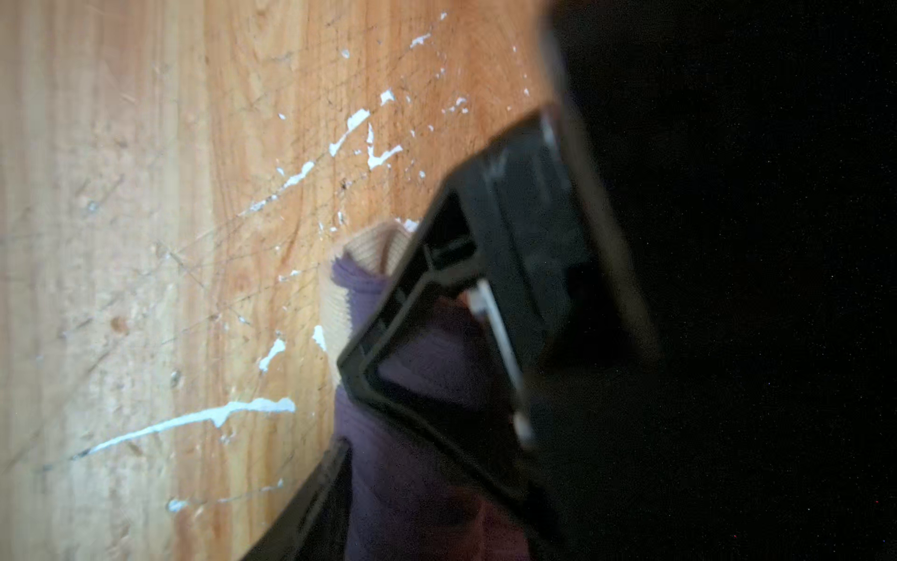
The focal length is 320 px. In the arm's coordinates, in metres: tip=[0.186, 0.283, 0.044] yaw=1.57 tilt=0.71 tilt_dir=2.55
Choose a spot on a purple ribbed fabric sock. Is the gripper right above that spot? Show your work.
Purple ribbed fabric sock: at (416, 530)
Spot straight below the gripper: (400, 419)
Offset right in the picture ≈ -0.007 m, ignoring height (the point only appears right of the landing spot because of the viewpoint)
Offset up in the picture ≈ -0.017 m
Picture right, in the arm's axes = (cos(yaw), sin(yaw)) = (cos(1.57), sin(1.57)) = (0.001, 1.000)
Picture up, in the arm's axes = (-sin(yaw), cos(yaw)) = (-1.000, 0.001)
Move = offset right × picture right + offset up × picture up = -0.007 × (0.001, 1.000) + (-0.017) × (-1.000, 0.001) = (0.017, -0.007) m
Target = tip + move = (0.186, 0.283) + (0.017, -0.007) = (0.203, 0.276) m
Distance to move = √(0.017² + (-0.007)²) = 0.018 m
Lined up (within 0.02 m)? 0.018 < 0.02, so yes
